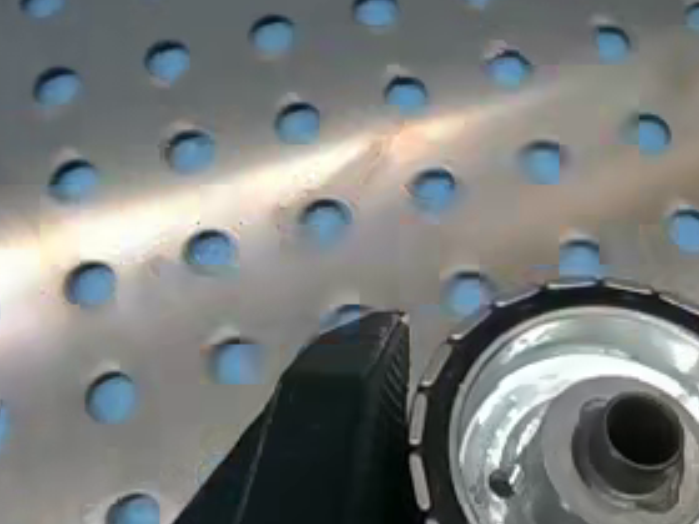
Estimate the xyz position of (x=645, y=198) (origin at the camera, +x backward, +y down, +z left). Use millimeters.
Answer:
(-143, -9, -44)

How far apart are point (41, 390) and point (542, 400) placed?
8.2 centimetres

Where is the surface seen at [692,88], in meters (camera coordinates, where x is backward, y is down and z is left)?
(-0.149, -0.027, -0.054)

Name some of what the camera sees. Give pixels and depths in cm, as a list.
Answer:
- roller (612, 485): 7.6 cm

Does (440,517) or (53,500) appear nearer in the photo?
(440,517)

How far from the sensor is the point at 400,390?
0.09m

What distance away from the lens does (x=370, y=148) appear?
0.15 metres

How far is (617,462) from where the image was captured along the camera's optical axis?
0.246 feet

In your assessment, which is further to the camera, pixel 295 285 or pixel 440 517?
pixel 295 285

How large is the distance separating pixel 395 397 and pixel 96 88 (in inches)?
3.64

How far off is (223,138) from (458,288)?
4.3 centimetres

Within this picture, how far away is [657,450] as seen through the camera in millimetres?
78

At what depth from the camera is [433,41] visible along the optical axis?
0.16 m

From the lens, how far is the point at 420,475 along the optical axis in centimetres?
8.0

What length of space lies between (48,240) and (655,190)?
90mm

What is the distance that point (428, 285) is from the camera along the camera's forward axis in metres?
0.14

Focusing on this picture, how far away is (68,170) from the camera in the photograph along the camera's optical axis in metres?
0.15
